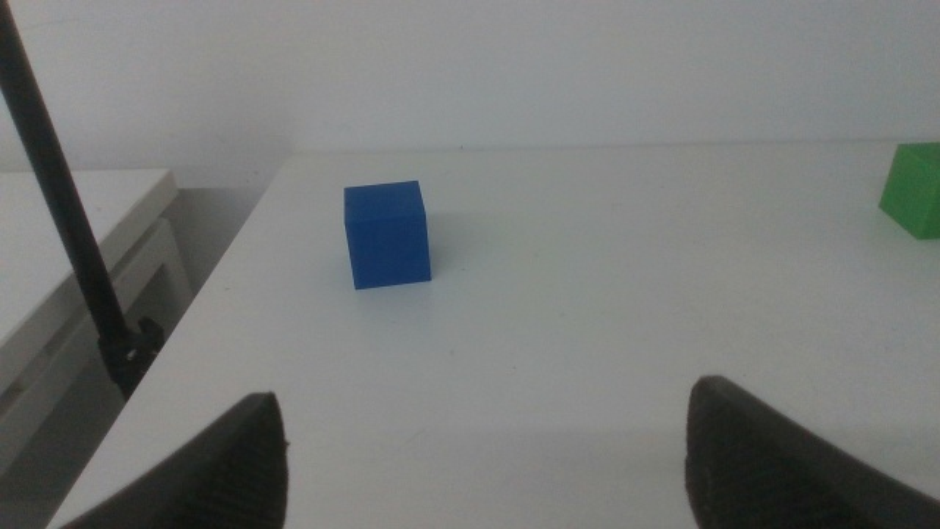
[request] How deep is the thin dark pole relative to the fingertips, in the gripper's pointing direction?
(a) 32.4 centimetres (b) 51.1 centimetres (c) 80.5 centimetres (d) 20.6 centimetres
[reply] a
[request] In which direction and by how much should the end effector translate sideways to align with the thin dark pole?
(a) left by 27.0 centimetres (b) right by 27.0 centimetres
[reply] a
